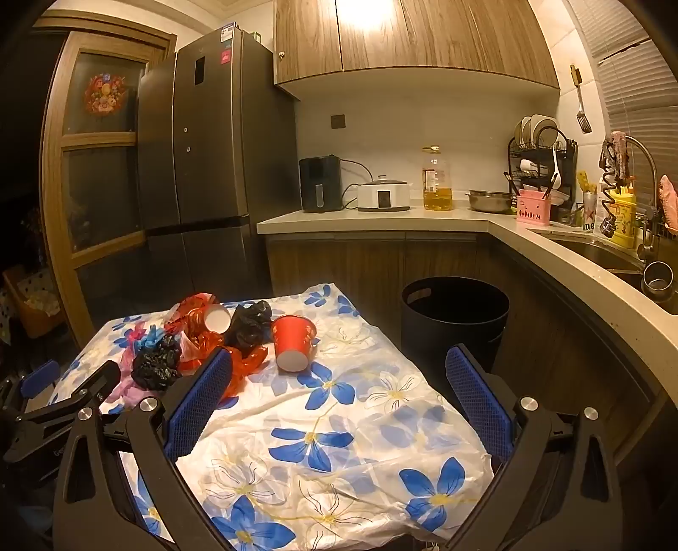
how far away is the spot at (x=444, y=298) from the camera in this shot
Looks like 581 millimetres.
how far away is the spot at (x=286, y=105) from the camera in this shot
Looks like 1278 millimetres.
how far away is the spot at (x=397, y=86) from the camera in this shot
Looks like 1176 millimetres.
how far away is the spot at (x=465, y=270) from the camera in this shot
Looks like 981 millimetres.
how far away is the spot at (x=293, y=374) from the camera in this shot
Looks like 397 millimetres.
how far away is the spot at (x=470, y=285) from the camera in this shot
Looks like 545 millimetres.
